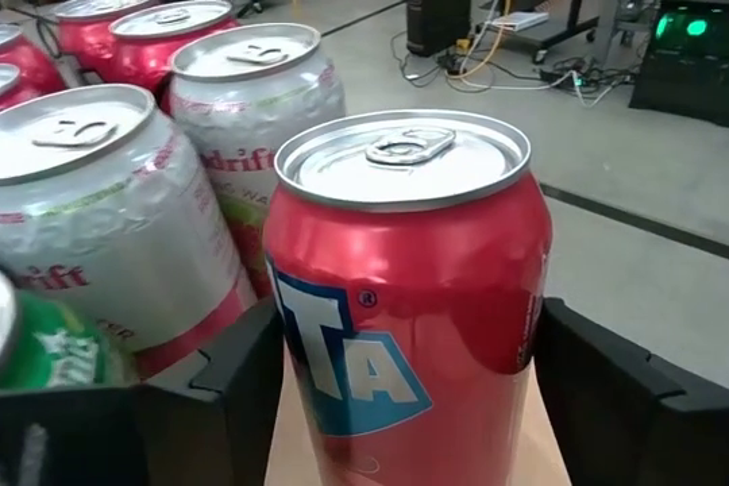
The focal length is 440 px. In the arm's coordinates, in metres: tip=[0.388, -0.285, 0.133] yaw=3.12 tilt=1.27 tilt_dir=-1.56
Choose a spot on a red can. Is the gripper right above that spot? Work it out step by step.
Red can: pixel (407, 292)
Going straight down, the gripper lands at: (413, 320)
Gap right in the image ~ -0.002 m
Gap up in the image ~ -0.019 m, ignoring height (the point only appears above the landing spot because of the viewpoint)
Image right, in the arm's axes = (cos(yaw), sin(yaw)) = (cos(3.12), sin(3.12)) = (-1.000, 0.022)
Image up, in the arm's axes = (-sin(yaw), cos(yaw)) = (-0.022, -1.000)
Move = gap right * image right + gap up * image up = -0.002 * (-1.000, 0.022) + (-0.019) * (-0.022, -1.000) = (0.002, 0.019) m
Target = tip + move = (0.388, -0.285) + (0.002, 0.019) = (0.390, -0.266) m
Length of the move = sqrt(0.002**2 + 0.019**2) = 0.019 m
Lined up (within 0.02 m)? 0.019 < 0.02, so yes
